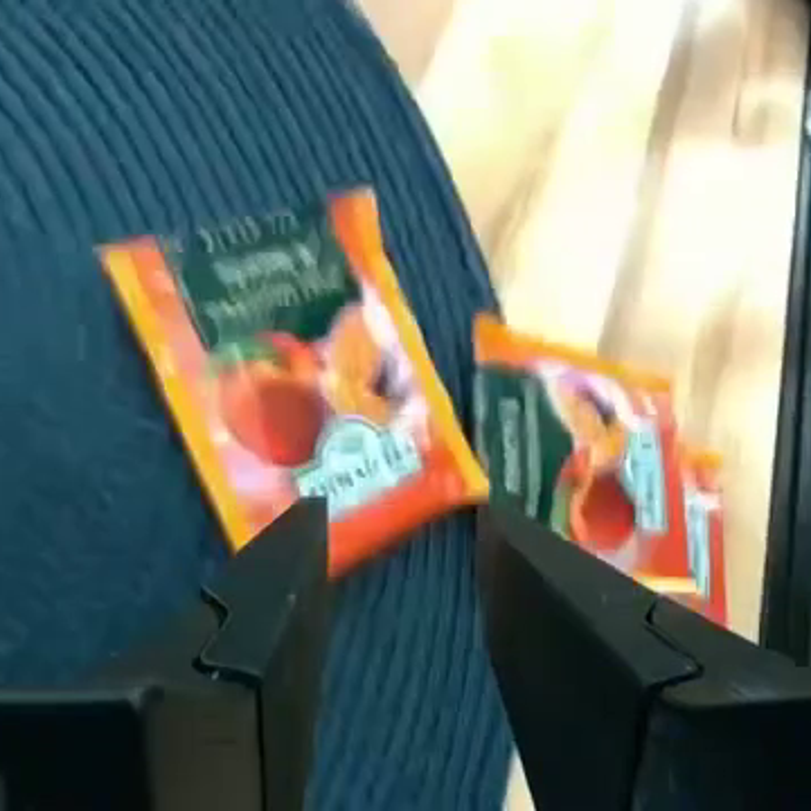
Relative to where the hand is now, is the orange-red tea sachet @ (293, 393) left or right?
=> left
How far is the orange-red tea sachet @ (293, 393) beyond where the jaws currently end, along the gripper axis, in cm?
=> 5.0
